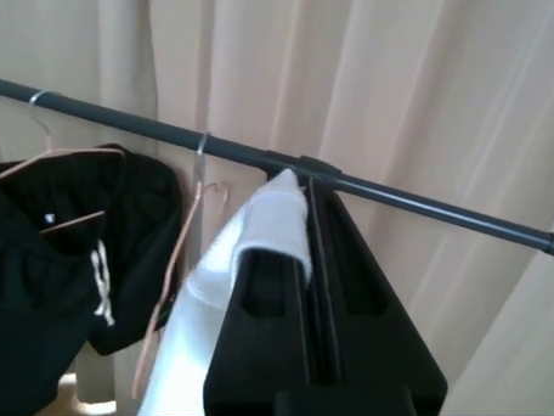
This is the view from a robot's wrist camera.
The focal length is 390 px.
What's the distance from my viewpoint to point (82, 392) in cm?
132.2 centimetres
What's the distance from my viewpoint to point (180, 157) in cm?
77.5 centimetres
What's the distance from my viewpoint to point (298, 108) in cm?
70.9 centimetres
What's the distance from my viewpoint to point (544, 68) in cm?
53.0 centimetres
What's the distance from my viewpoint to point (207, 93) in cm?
69.8 centimetres
